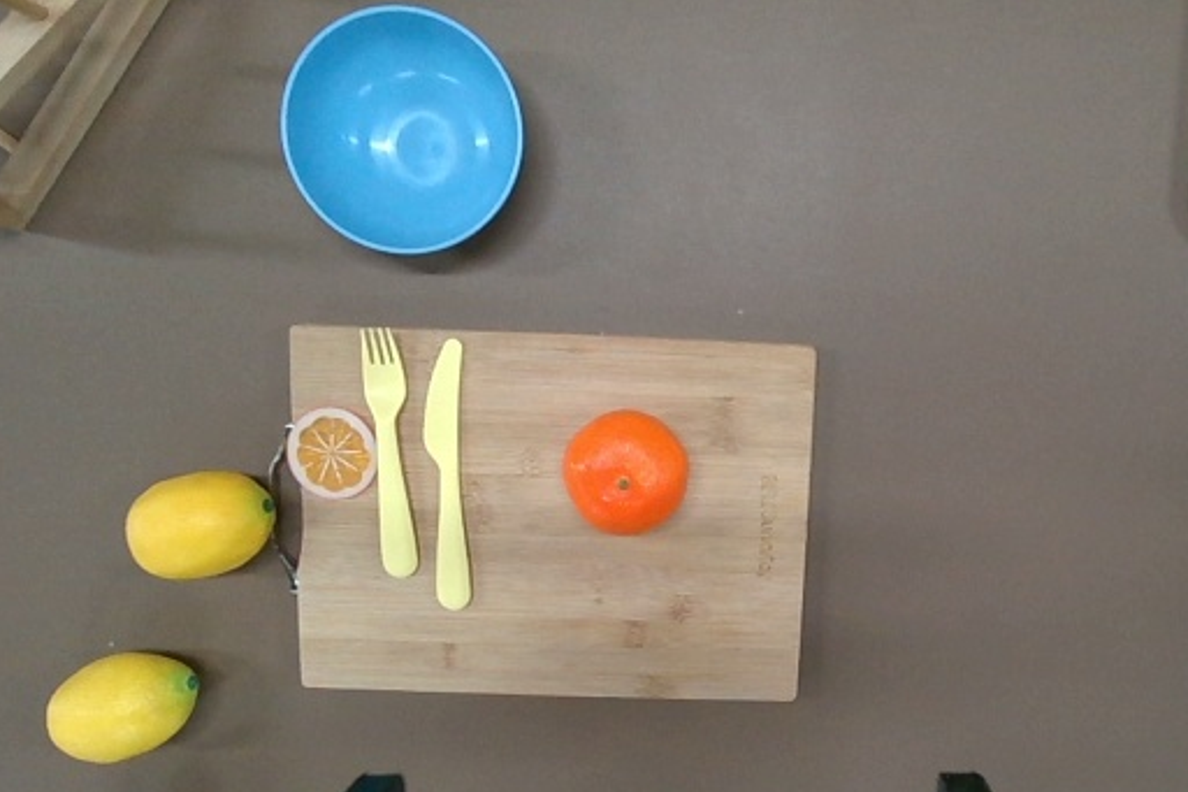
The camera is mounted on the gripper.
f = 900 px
If a list named the blue bowl at [402, 117] as the bulky one and the orange at [623, 461] as the compact one, would the list contain an error?

No.

Which would be more likely to stick out past the edges of a small coaster if placed on it, the orange at [623, 461] or the cutting board at [674, 612]?

The cutting board.

